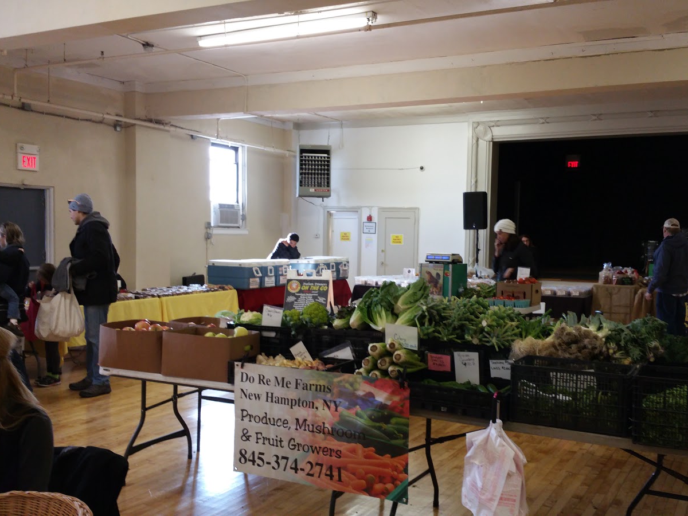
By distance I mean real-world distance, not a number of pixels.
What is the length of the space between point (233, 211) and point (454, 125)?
4.18 m

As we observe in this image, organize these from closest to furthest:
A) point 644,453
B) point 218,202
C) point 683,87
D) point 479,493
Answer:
point 479,493, point 644,453, point 683,87, point 218,202

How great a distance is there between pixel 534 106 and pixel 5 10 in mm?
7419

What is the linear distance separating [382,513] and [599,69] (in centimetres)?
559

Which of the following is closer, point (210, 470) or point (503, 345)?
point (503, 345)

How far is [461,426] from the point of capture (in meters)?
5.13

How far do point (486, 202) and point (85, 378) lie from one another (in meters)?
6.51

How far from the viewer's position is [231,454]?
4.31 metres

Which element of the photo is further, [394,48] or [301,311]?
[394,48]

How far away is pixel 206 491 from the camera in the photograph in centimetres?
371

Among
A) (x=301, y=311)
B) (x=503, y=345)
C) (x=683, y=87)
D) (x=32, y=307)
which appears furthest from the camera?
(x=683, y=87)

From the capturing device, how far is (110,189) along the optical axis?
922cm

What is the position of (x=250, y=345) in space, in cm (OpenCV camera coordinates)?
(-50, 47, 346)

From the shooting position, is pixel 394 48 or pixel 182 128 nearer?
pixel 394 48

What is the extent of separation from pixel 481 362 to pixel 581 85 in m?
5.05

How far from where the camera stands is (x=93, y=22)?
202 inches

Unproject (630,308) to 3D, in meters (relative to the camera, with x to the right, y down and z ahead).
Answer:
(3.87, 0.68, 8.61)

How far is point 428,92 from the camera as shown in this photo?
7.96m

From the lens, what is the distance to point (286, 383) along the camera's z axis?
3073 millimetres

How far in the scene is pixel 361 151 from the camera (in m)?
12.2

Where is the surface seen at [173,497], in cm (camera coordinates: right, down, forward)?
(-94, 133, 360)

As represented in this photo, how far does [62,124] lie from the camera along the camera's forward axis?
8468 millimetres

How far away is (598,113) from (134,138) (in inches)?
280
